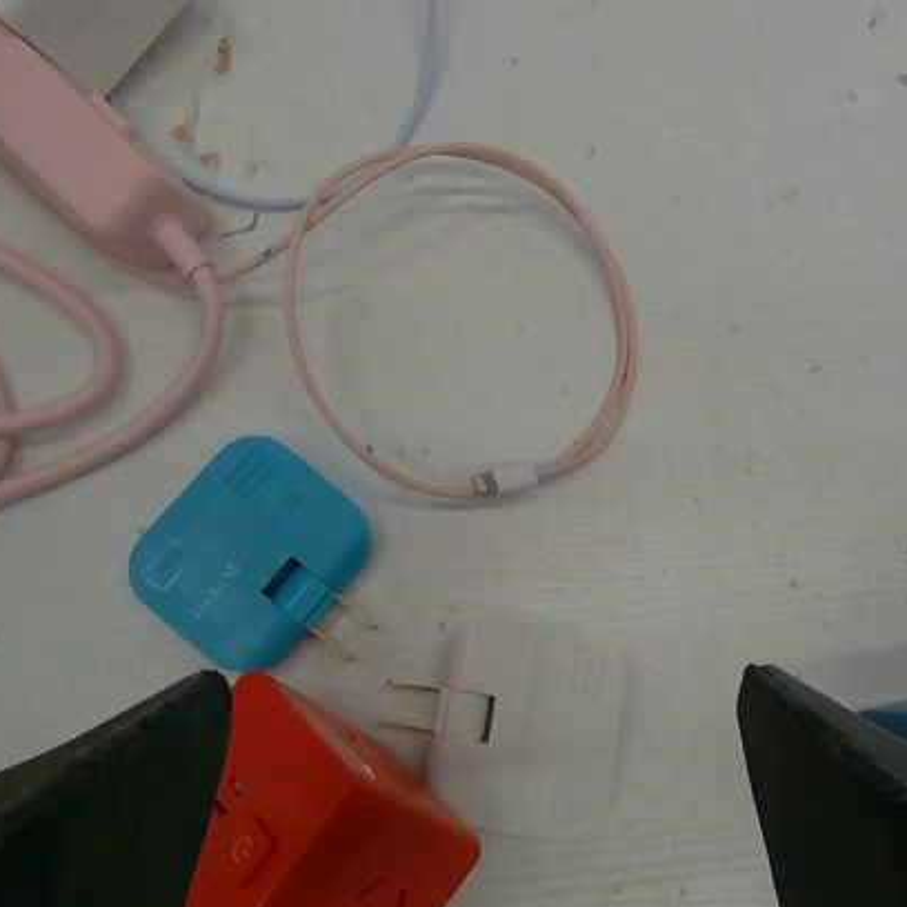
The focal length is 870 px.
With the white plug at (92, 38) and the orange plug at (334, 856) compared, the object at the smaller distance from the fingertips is the orange plug.
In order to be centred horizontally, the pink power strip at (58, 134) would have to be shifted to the right.
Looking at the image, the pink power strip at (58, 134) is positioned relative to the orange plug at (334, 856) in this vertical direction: up.
